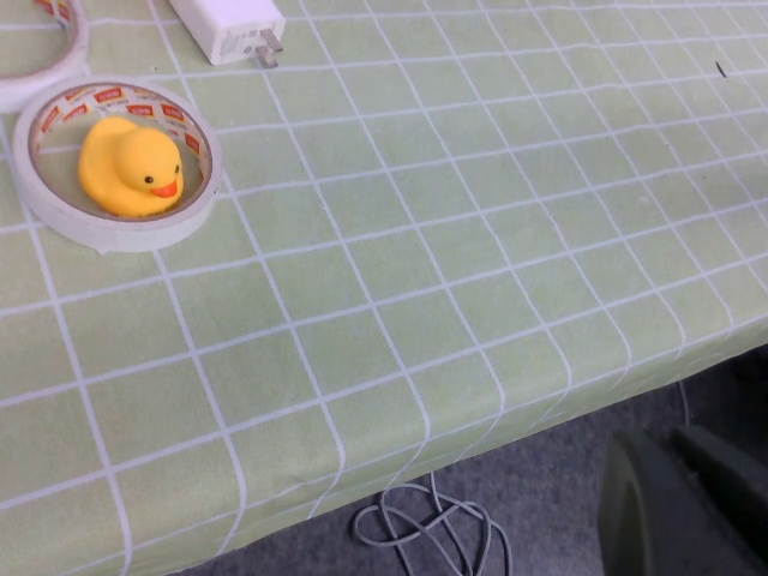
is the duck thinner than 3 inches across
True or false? True.
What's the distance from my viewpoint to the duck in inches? 12.7
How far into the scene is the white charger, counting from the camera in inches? 15.6
